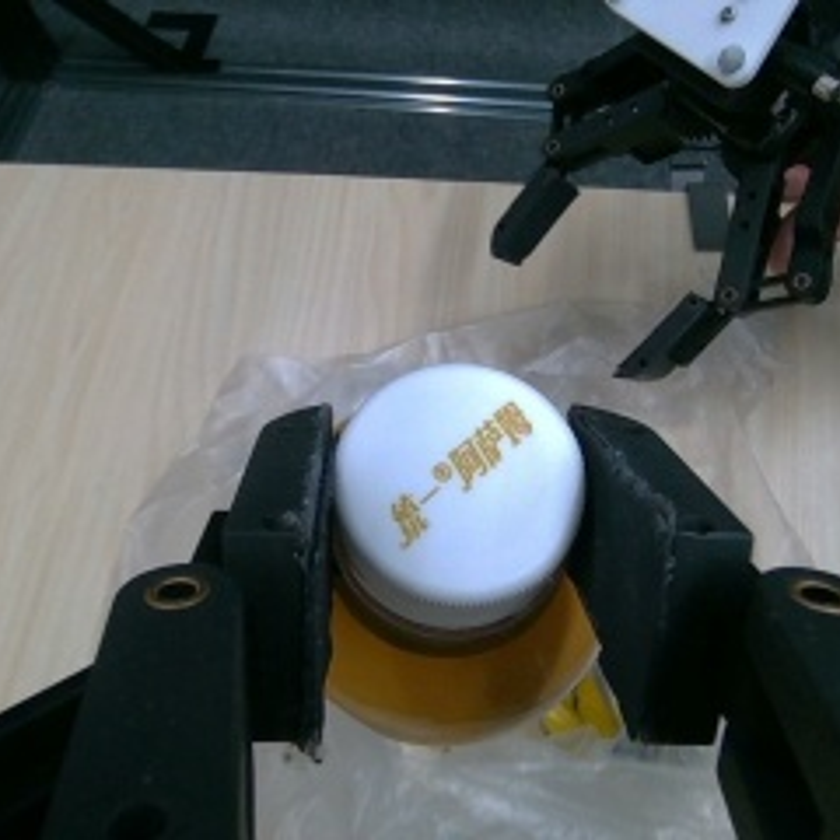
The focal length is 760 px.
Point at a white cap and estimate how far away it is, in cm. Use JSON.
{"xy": [460, 488], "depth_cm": 9.1}
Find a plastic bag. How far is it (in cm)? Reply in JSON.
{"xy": [516, 785], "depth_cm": 31.4}
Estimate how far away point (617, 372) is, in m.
0.278
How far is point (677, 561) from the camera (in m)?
0.074
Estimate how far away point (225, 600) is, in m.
0.069
